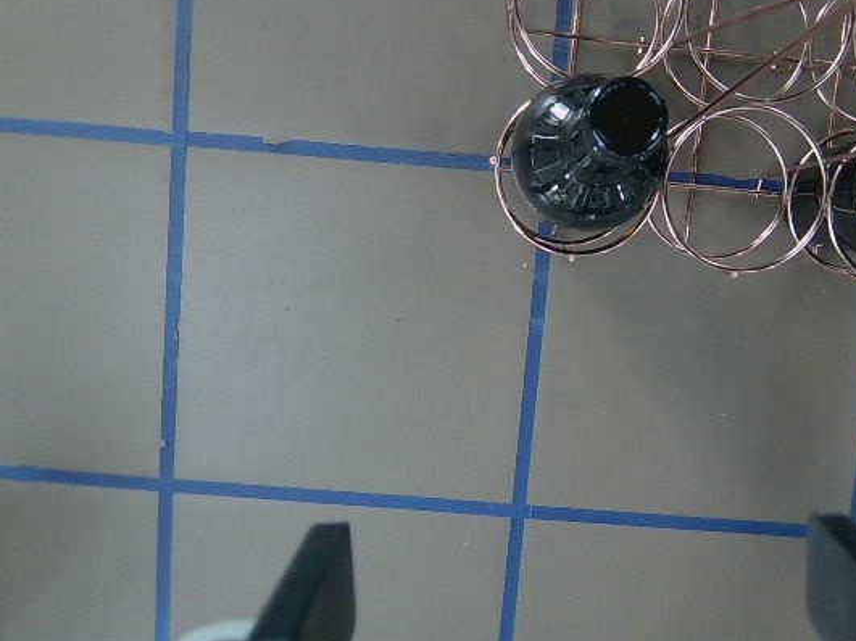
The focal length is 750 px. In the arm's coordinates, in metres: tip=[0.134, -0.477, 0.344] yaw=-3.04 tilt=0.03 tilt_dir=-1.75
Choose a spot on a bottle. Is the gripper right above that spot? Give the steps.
Bottle: pixel (589, 137)
Spot straight below the gripper: (535, 311)
Error right in the image ≈ 0.013 m
Error up in the image ≈ 0.093 m
Image right, in the arm's axes = (cos(yaw), sin(yaw)) = (cos(-3.04), sin(-3.04)) = (-0.995, -0.101)
Image up, in the arm's axes = (-sin(yaw), cos(yaw)) = (0.101, -0.995)
Move = error right × image right + error up × image up = 0.013 × (-0.995, -0.101) + 0.093 × (0.101, -0.995) = (-0.004, -0.094) m
Target = tip + move = (0.134, -0.477) + (-0.004, -0.094) = (0.130, -0.571) m
Length of the move = √((-0.004)² + (-0.094)²) = 0.094 m
Lined up (within 0.02 m)? 0.094 ≥ 0.02, so no
